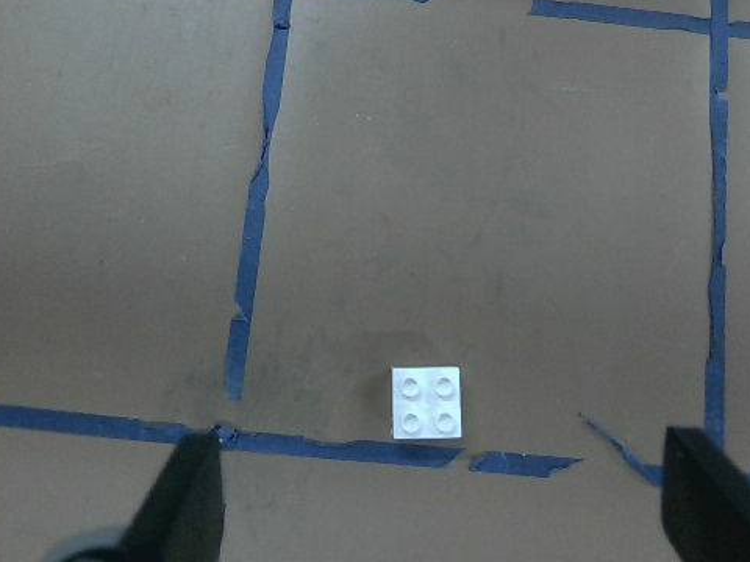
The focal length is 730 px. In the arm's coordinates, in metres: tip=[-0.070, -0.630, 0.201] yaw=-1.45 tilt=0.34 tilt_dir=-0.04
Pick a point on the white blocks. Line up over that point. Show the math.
White blocks: pixel (430, 400)
Where the gripper would land: (391, 400)
Offset right in the image ≈ 0.018 m
Offset up in the image ≈ 0.000 m
Image right, in the arm's axes = (cos(yaw), sin(yaw)) = (cos(-1.45), sin(-1.45)) = (0.121, -0.993)
Image up, in the arm's axes = (-sin(yaw), cos(yaw)) = (0.993, 0.121)
Move = offset right · image right + offset up · image up = 0.018 · (0.121, -0.993) + 0.000 · (0.993, 0.121) = (0.002, -0.018) m
New position = tip + move = (-0.070, -0.630) + (0.002, -0.018) = (-0.068, -0.648) m
Length of the move = √(0.002² + (-0.018)²) = 0.018 m
Lined up already (within 0.02 m)? 0.018 < 0.02, so yes
